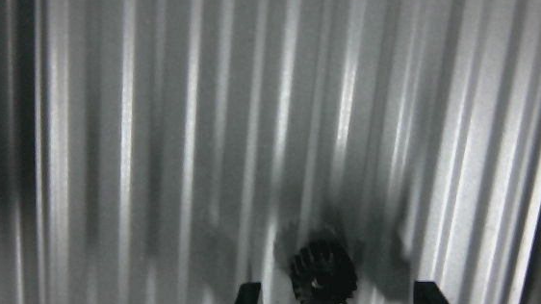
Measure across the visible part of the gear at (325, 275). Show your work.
True size ≈ 2.1 cm
Opposite edges: (292, 286), (353, 266)
Size in pixels = √((353 - 292)² + (286 - 266)²) = 64 px
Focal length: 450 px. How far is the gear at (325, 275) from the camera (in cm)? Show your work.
Depth = focal length · true size / size in pixels = 450 · 2.1 / 64 = 14.8 cm
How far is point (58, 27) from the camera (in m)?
0.138
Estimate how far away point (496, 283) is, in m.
0.160
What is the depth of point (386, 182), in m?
0.152
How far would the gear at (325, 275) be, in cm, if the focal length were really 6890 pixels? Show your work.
Depth = focal length · true size / size in pixels = 6890 · 2.1 / 64 = 226.1 cm
